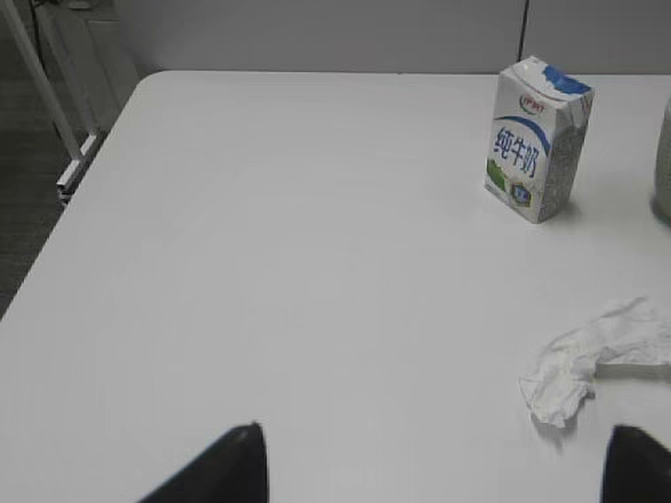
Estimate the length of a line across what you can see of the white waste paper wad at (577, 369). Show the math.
True size ~ 10.8 cm
Endpoints: (525, 398), (663, 323)
Size in the image = sqrt((663 - 525)**2 + (398 - 323)**2) = 157 px
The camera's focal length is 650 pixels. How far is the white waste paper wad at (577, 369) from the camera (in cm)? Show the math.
Depth = focal length * true size / size in the image = 650 * 10.8 / 157 = 44.7 cm
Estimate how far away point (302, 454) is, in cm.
39.3
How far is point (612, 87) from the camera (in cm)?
68.0
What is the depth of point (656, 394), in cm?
42.3
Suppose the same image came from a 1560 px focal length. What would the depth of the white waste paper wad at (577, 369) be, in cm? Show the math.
Depth = focal length * true size / size in the image = 1560 * 10.8 / 157 = 107.3 cm
